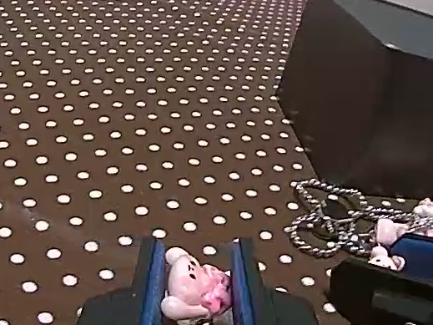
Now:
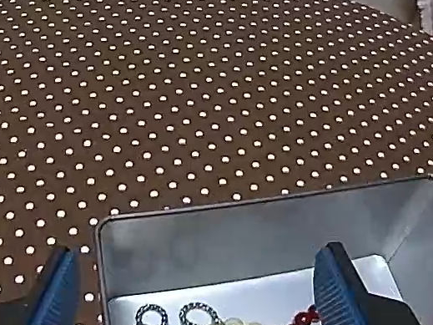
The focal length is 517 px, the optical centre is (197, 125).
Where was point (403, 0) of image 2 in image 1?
hidden
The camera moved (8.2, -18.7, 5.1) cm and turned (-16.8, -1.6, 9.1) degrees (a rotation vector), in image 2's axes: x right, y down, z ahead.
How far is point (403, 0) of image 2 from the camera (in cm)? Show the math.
In image 1: hidden, so can't triangulate
Depth ≈ 108.6 cm
